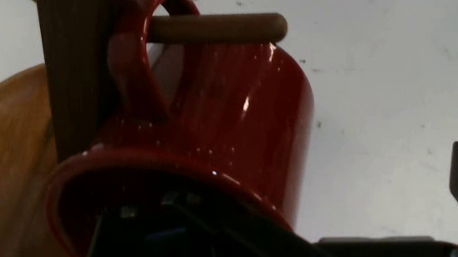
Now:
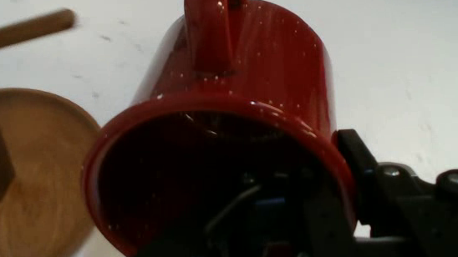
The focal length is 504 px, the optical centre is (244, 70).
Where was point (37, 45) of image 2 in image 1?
hidden
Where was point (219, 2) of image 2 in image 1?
moved
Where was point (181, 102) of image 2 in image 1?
moved
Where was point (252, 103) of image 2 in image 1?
moved
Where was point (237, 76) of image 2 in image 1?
moved
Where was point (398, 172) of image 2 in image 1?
on the gripper
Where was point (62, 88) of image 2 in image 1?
hidden
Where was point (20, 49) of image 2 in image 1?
hidden
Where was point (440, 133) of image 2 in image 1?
out of view
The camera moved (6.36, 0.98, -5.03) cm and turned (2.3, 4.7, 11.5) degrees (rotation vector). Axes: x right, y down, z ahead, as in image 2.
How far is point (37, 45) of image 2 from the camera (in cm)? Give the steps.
In image 1: hidden, so can't triangulate
Estimated depth ≈ 42.6 cm
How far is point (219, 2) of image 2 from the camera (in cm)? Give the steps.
In image 1: it moved, so can't triangulate
Estimated depth ≈ 13.6 cm
